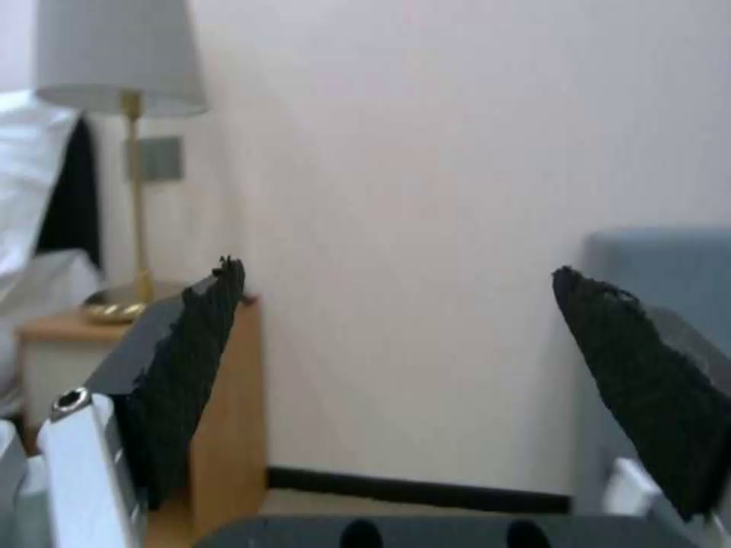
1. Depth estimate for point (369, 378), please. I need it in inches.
I'd estimate 39.6 inches.
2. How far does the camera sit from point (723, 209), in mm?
About 834 millimeters from the camera.
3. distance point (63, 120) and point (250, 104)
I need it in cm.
roughly 50.5 centimeters
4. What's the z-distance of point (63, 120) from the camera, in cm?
It's about 99.1 centimeters away.
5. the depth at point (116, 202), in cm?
That's 107.1 centimeters.
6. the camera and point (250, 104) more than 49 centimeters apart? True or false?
True
